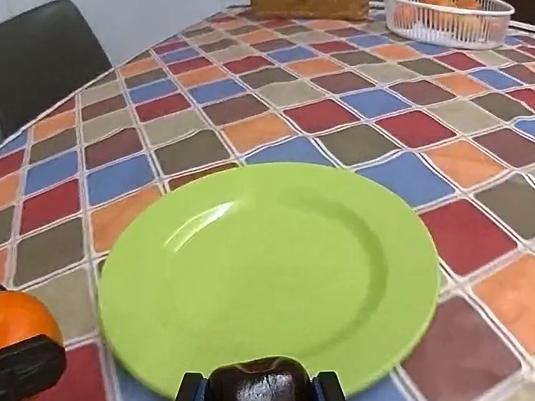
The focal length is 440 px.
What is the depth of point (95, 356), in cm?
26.0
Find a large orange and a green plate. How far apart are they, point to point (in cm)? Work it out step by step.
Large orange: at (9, 317), depth ~ 13.9 cm
Green plate: at (314, 266), depth ~ 29.0 cm
Difference in the image plane ~ 12.7 cm
Depth difference = 29.0 - 13.9 = 15.1 cm
Total distance = sqrt(difference in the image plane**2 + depth difference**2) = sqrt(12.7**2 + 15.1**2) = 19.7 cm
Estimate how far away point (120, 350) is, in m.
0.238
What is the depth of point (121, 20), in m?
1.283
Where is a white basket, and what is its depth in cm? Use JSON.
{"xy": [472, 28], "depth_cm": 62.8}
